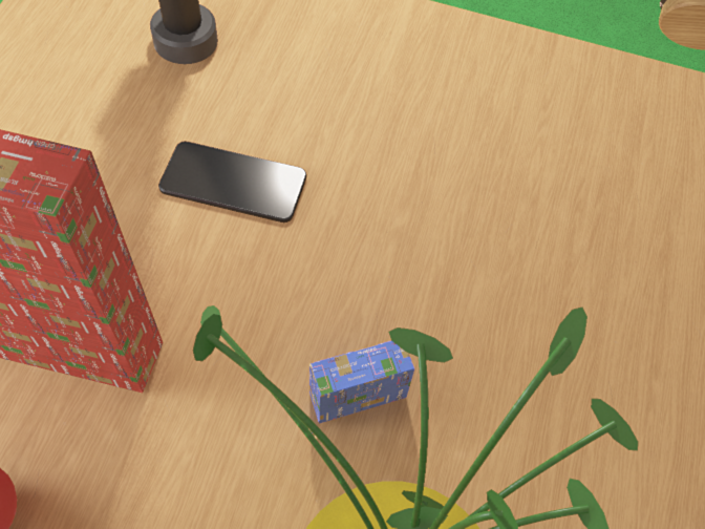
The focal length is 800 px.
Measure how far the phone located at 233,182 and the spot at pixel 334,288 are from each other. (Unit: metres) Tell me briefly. Best guess: 0.165 m.
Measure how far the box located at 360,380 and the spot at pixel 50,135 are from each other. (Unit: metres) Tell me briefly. Best guess: 0.464 m.
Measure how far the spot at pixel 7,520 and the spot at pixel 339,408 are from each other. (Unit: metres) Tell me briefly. Best guess: 0.285 m.
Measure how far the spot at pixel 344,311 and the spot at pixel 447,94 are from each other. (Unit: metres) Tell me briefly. Best guess: 0.317 m.
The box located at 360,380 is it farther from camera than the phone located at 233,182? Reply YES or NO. NO.
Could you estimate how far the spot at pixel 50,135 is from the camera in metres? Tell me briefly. Depth: 0.903 m.
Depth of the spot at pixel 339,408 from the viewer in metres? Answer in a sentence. It's about 0.732 m away.
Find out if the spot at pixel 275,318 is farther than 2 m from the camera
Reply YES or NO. NO.
